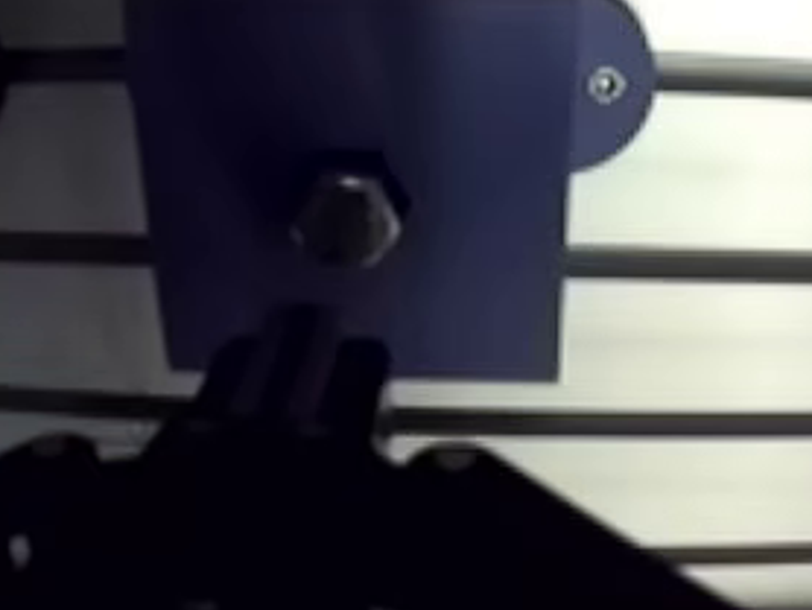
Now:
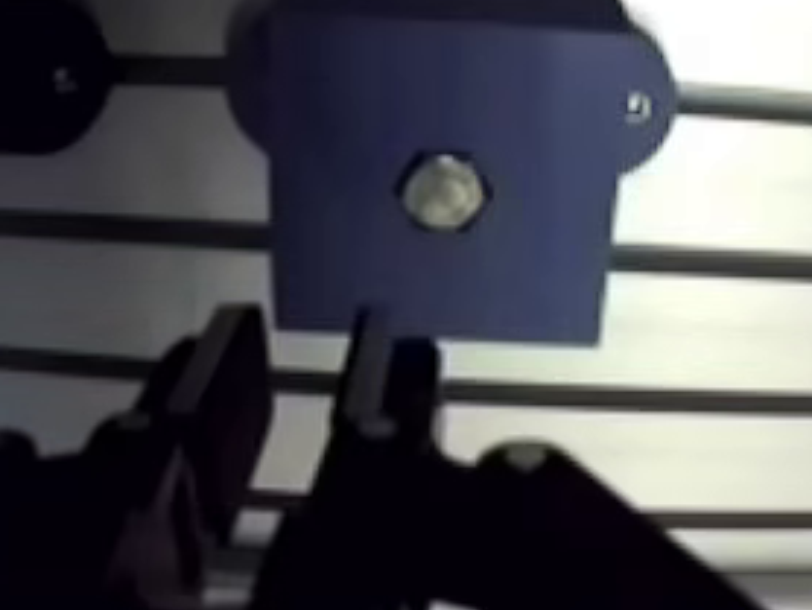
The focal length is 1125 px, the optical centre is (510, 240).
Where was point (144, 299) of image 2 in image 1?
[63, 324]
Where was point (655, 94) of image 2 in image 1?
[629, 69]
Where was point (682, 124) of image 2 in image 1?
[662, 103]
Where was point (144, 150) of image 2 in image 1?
[49, 156]
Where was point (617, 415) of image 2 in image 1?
[600, 444]
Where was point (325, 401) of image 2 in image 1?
hidden
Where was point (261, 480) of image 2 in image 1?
hidden
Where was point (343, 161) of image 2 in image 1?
[227, 166]
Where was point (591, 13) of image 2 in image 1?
out of view
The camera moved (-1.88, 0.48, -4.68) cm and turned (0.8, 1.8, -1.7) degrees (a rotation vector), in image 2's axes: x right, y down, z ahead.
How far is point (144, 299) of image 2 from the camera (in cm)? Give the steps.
Match in image 1: (63, 324)
Lens distortion: too large to triangulate
Depth ≈ 32.7 cm
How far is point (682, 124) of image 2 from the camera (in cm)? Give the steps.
Match in image 1: (662, 103)
Lens distortion: small
Without the rotation = (662, 103) rotated by (-0.8, -1.8, 1.7) degrees = (630, 123)
Shift in x = 630 - 682 = -52 px
Pixels from centre = 630 - 510 = 120 px
Depth = (focal length * move right - pixels from centre * move ahead) / shift = (1125 * (-1.88) - 120 * (-4.68)) / (-52) = (-2115 - (-561.6)) / (-52) = -1553.4 / (-52) = 29.9 cm
